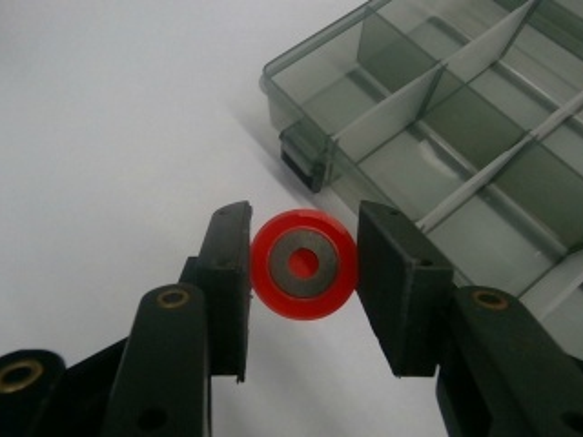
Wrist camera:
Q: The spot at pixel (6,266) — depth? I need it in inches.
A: around 7.3 in
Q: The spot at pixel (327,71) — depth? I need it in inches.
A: around 8.4 in
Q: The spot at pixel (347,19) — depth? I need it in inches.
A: around 7.5 in
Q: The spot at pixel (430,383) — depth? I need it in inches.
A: around 6.6 in
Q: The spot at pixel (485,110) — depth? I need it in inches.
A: around 6.8 in
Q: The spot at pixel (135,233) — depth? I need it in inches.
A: around 7.6 in
